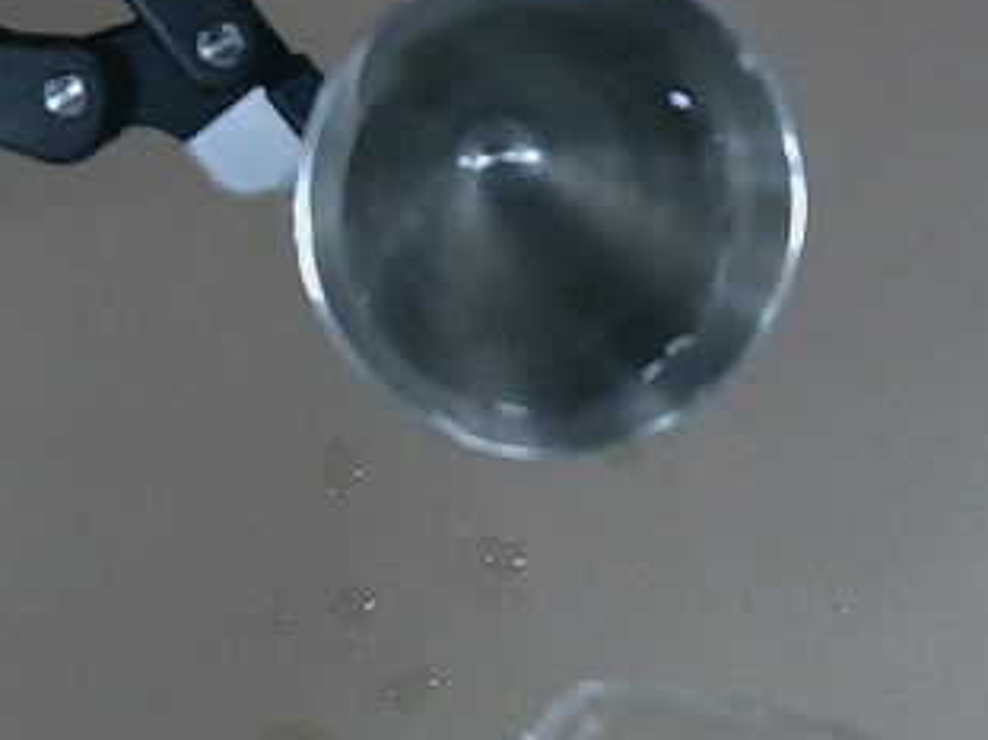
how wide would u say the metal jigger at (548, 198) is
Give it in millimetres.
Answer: about 45 mm
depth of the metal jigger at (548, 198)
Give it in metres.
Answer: about 0.162 m
